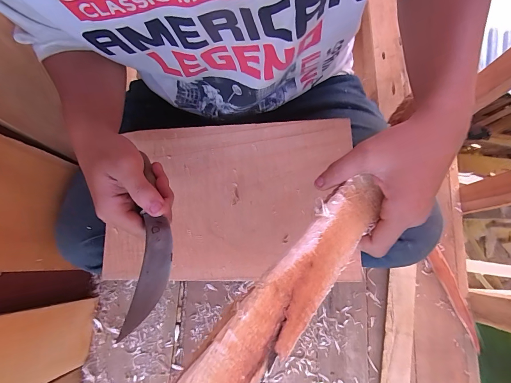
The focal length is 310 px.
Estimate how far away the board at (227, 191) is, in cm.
40.8
